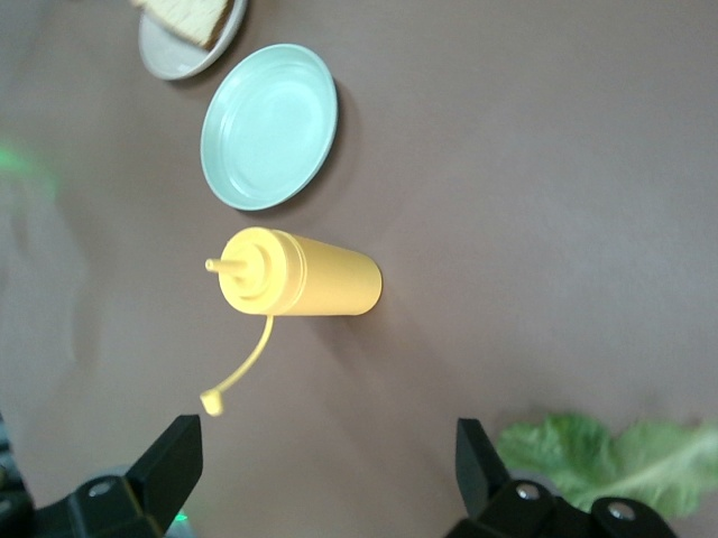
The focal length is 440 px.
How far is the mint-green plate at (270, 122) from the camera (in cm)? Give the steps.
Real size ~ 19.9 cm
Edge pixels: (230, 205), (308, 50)
Size in pixels = sqrt((308 - 230)**2 + (205 - 50)**2) = 174 px
Depth = focal length * real size / size in pixels = 440 * 19.9 / 174 = 50.3 cm
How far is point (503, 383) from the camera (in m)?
0.37
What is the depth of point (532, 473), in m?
0.34
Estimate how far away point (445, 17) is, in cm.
43.9
